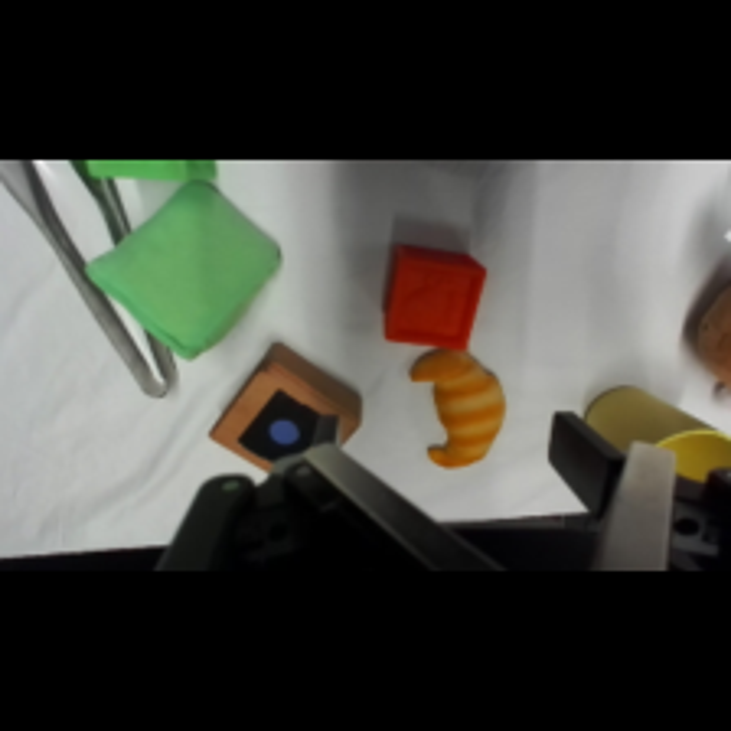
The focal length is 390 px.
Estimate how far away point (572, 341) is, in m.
0.320
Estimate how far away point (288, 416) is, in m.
0.308
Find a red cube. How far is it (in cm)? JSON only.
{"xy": [435, 295], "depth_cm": 25.7}
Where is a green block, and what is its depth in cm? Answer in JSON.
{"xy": [187, 275], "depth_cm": 25.3}
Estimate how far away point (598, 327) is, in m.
0.316
